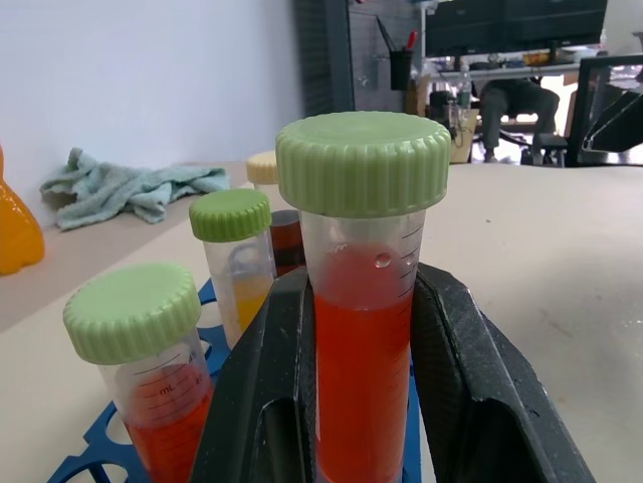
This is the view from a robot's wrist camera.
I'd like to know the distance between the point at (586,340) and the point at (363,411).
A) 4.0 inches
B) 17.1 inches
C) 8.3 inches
C)
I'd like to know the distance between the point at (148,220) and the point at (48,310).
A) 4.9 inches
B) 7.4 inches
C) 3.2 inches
B)
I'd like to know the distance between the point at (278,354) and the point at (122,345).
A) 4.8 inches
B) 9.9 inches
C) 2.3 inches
C)
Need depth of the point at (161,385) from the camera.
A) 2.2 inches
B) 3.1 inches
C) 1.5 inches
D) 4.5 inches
D)
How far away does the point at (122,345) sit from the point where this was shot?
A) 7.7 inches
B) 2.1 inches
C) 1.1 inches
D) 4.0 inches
D)
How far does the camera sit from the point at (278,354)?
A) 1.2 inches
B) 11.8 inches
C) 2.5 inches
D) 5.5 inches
C)
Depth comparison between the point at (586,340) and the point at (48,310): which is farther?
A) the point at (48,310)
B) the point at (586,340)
A)
